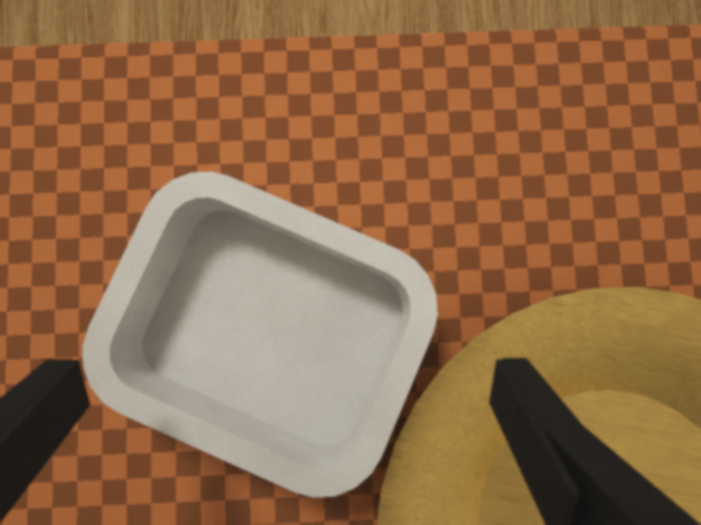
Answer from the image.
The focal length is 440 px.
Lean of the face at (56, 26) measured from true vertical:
90 deg
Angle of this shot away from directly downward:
5 deg
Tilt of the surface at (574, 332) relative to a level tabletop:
17 deg
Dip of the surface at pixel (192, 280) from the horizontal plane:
0 deg
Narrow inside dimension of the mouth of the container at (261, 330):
57 millimetres
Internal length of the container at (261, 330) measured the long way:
74 millimetres
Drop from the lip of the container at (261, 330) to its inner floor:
20 millimetres
